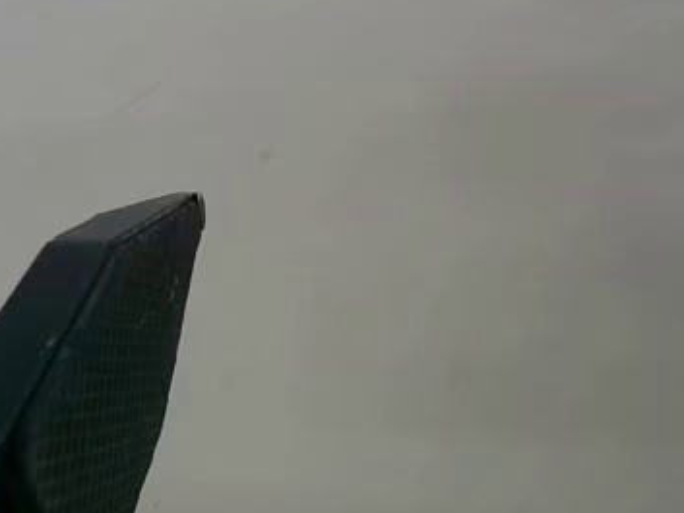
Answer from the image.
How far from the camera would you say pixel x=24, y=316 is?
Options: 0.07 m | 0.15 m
0.07 m
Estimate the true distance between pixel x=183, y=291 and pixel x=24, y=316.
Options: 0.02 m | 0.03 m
0.03 m
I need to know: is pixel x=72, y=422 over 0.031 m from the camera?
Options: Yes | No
Yes
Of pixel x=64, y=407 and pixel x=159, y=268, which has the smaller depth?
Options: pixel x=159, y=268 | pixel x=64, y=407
pixel x=64, y=407
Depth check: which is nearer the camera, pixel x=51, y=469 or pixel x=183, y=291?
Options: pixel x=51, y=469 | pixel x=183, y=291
pixel x=51, y=469
